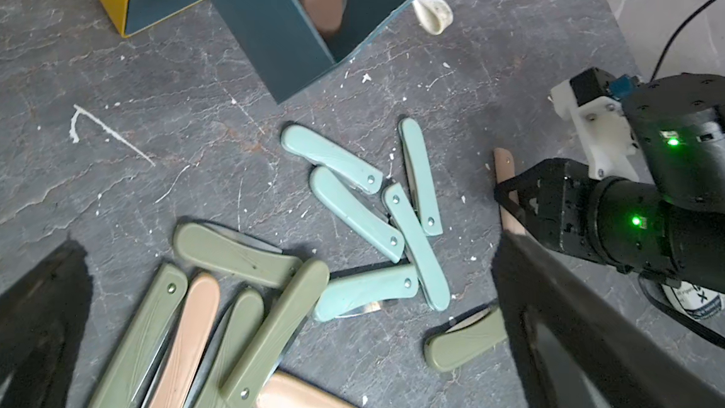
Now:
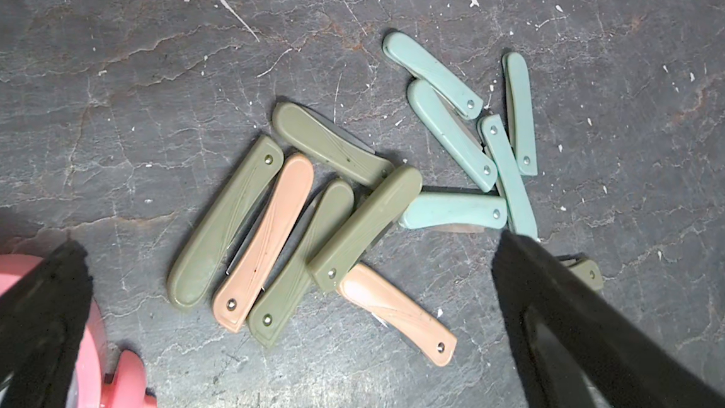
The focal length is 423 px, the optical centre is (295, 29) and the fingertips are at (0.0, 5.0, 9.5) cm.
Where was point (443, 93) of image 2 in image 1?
[343, 174]
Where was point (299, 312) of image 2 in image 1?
out of view
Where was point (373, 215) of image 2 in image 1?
[282, 319]
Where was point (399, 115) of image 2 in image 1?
[303, 205]
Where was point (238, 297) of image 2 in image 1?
out of view
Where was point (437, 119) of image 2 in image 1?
[340, 202]
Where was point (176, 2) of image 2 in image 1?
[65, 145]
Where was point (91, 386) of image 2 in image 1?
out of view
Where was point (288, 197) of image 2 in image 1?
[194, 322]
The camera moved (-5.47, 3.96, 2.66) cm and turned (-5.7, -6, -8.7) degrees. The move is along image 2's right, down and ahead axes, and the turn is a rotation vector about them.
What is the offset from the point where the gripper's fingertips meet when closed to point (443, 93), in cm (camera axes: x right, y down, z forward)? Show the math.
In image 1: (343, 174)
Lens distortion: small
With the camera's turn undone = (343, 174) rotated by (5.7, 6, 8.7) degrees = (367, 139)
Parallax in x = 367 - 443 = -76 px
Pixels from centre = 367 - 295 = 72 px
Depth = (focal length · move right - pixels from centre · move ahead) / parallax = (423 · (-5.47) - 72 · 2.66) / (-76) = (-2313.81 - 191.52) / (-76) = -2505.33 / (-76) = 33.0 cm
Right of the camera ≈ 11.6 cm
Down from the camera ≈ 4.6 cm
From the fingertips = (right, down, depth) - fingertips = (11.6, 4.6, 33.0) - (0.0, 5.0, 9.5) = (11.6, -0.4, 23.5) cm
Is that point where the fingertips would close? no
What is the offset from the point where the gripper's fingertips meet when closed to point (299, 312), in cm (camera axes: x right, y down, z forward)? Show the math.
In image 1: out of view, so can't triangulate
Depth ≈ 26.4 cm
Right of the camera ≈ 0.3 cm
Down from the camera ≈ 16.5 cm
From the fingertips = (right, down, depth) - fingertips = (0.3, 16.5, 26.4) - (0.0, 5.0, 9.5) = (0.3, 11.5, 16.9) cm
Is that point where the fingertips would close? no
